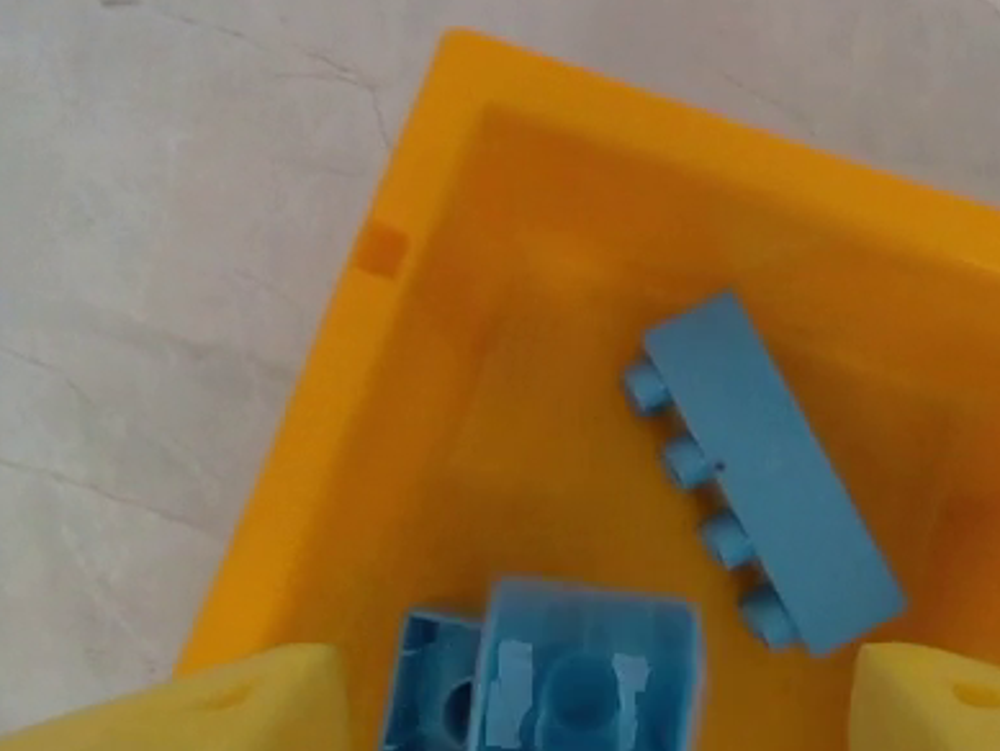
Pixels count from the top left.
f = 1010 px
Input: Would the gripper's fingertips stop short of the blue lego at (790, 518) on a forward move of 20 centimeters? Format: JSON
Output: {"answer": false}
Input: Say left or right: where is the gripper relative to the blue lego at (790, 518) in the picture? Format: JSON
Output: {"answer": "left"}
